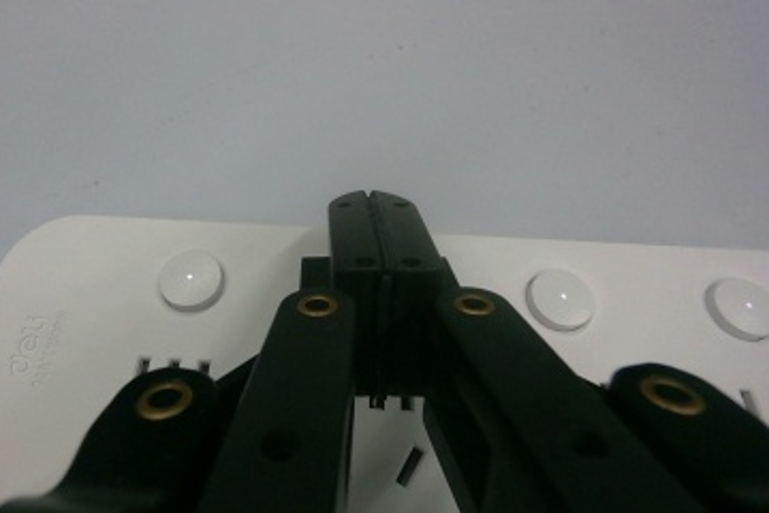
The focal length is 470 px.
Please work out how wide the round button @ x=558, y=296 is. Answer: 16 mm
